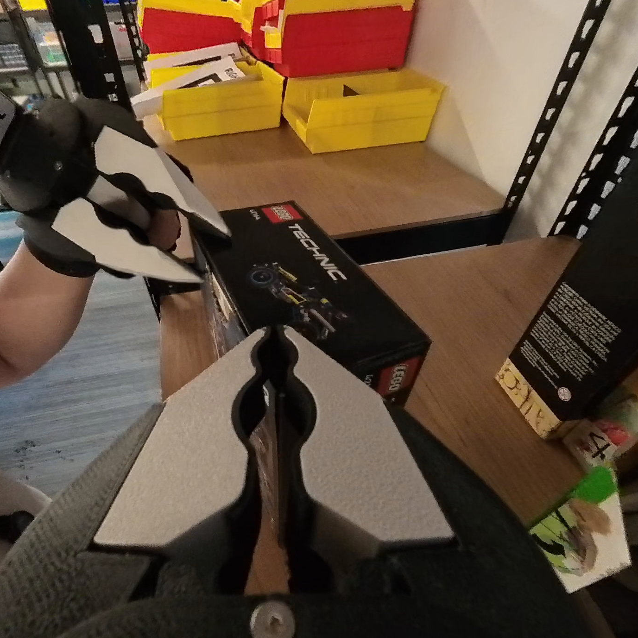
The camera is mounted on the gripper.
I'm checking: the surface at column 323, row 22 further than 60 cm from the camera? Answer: yes
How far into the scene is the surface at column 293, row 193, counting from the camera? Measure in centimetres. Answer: 71.6
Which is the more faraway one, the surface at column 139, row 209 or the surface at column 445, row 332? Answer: surface at column 445, row 332
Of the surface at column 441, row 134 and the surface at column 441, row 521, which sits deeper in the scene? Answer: surface at column 441, row 134
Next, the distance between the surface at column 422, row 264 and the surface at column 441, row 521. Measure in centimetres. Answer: 50.8
